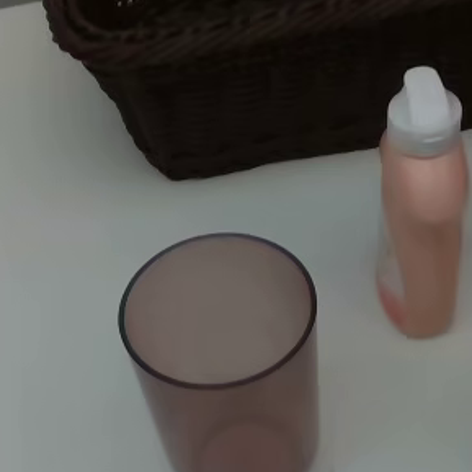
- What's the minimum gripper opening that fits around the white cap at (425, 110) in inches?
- Looks like 1.0 in.
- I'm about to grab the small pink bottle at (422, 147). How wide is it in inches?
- 1.3 in
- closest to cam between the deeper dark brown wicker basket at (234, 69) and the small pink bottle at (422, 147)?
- Pretty sure it's the small pink bottle.
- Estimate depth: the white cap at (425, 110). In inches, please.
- The white cap at (425, 110) sits about 14.4 in away.
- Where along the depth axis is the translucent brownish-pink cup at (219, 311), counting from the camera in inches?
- About 15.0 in.
